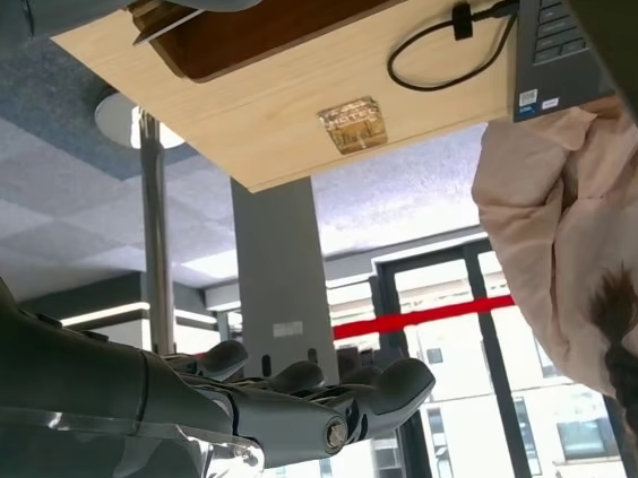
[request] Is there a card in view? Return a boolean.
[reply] true
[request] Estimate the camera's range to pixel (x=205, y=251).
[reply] Looks like 2.97 m.
